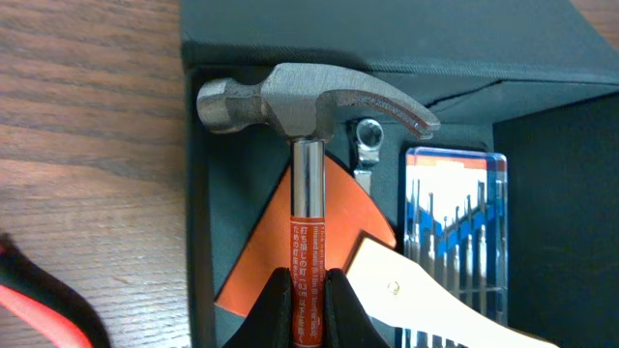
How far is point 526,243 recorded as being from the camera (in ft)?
0.64

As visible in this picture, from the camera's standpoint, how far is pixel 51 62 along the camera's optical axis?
0.485ft

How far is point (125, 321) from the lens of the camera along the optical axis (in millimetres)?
152

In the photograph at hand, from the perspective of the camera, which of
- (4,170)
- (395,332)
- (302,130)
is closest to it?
(302,130)

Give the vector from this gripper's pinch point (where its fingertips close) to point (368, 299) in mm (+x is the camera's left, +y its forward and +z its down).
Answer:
(-29, 60, 28)

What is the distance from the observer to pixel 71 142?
14.9 cm

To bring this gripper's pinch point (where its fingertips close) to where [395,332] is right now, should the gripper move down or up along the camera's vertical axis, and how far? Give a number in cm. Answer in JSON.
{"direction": "down", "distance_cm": 6.0}

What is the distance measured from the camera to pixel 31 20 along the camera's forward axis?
0.481 ft

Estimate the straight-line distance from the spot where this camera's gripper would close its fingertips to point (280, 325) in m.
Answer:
0.03

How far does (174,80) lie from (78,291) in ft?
0.37

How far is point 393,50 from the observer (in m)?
0.12

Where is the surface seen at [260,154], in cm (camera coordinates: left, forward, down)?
(2.8, 17.3, -1.1)

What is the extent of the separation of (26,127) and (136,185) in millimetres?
54

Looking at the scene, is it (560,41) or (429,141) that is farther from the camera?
(429,141)

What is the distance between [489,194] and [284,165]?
0.452ft

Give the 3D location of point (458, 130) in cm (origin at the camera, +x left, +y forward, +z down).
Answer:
(-9.7, 20.8, -3.0)

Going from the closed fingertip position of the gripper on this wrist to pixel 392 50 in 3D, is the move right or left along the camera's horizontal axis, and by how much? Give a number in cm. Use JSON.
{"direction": "right", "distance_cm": 3.1}

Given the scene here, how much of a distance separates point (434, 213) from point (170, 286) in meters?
0.16

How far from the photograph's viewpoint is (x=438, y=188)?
7.80 inches

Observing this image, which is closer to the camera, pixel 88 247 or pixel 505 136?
pixel 88 247

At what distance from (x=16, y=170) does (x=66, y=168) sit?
0.062 ft

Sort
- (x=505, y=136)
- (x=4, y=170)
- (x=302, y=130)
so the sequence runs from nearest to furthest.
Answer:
(x=302, y=130) → (x=4, y=170) → (x=505, y=136)

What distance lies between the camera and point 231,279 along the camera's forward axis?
160 millimetres

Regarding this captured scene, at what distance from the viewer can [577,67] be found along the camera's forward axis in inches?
5.55

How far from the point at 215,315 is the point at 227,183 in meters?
0.07

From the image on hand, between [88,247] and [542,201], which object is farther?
[542,201]

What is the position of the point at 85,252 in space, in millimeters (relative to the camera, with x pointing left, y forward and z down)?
(108, 148, 37)
